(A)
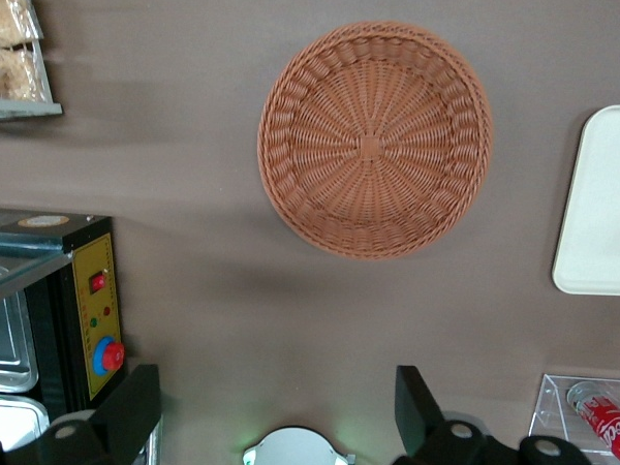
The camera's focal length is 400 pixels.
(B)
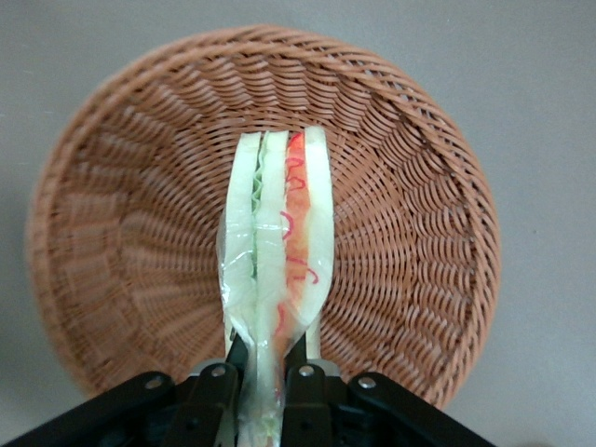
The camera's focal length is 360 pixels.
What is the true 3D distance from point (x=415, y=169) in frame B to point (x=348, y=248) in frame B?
7.1cm
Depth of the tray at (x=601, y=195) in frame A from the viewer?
55.8cm
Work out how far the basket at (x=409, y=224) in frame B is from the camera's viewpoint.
25.9cm
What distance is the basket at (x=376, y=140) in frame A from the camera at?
54.5cm
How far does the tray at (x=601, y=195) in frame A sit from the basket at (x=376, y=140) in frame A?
32.7cm
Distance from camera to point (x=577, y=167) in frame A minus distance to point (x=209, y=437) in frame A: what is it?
-16.7cm
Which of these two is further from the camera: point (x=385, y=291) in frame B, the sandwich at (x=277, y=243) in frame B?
point (x=385, y=291) in frame B
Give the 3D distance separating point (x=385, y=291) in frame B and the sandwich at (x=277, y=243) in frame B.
14.4cm
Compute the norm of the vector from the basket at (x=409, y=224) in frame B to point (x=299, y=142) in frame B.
12.4cm
